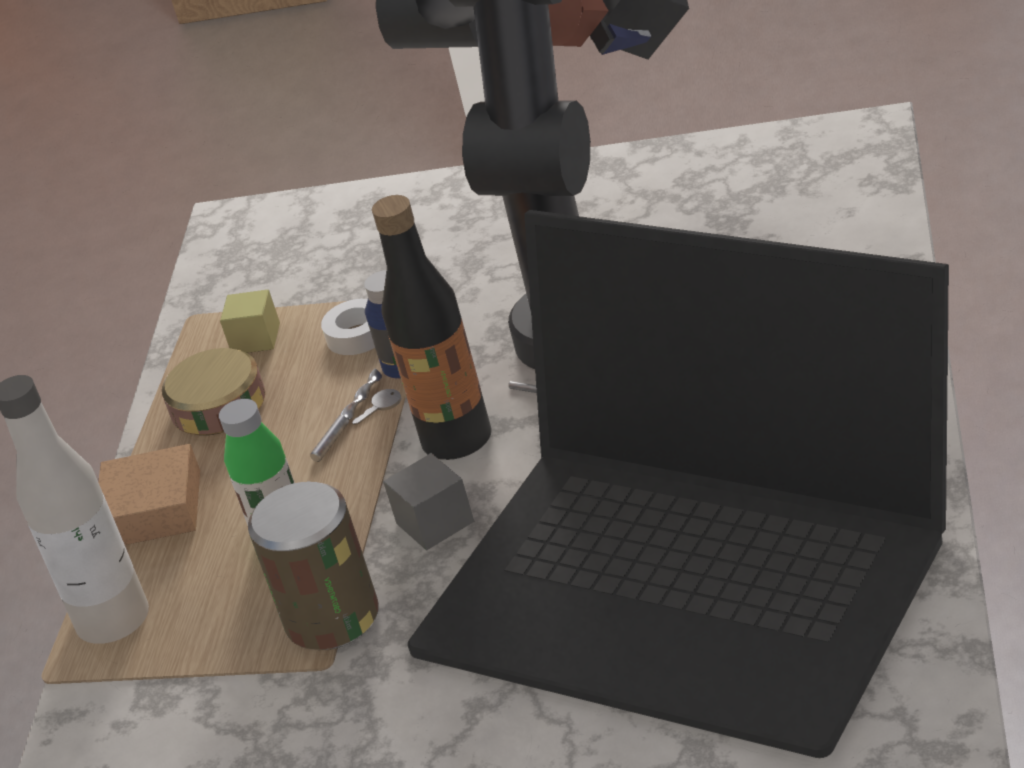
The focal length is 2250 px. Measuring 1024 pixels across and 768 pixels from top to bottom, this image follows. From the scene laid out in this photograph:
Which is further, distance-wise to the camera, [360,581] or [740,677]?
[360,581]

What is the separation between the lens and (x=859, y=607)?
1.591 m

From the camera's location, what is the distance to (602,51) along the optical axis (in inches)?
79.02

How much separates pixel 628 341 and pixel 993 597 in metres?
1.305

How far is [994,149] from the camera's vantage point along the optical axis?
366.1 centimetres

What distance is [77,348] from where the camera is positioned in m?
3.753

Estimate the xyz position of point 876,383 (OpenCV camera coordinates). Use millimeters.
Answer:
(262, 0, 1615)

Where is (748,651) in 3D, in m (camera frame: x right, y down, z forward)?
(0.166, 0.188, 1.580)

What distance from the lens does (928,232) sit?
1.950m

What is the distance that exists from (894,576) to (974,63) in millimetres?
2431

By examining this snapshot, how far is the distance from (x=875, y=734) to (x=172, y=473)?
640 millimetres

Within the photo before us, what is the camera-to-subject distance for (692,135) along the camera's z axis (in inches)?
84.74

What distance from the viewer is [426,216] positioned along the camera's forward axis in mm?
2136

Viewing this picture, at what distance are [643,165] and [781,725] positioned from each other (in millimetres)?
752

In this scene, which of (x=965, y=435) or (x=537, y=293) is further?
(x=965, y=435)

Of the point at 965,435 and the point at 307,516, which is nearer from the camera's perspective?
the point at 307,516

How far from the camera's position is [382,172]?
157.40 inches
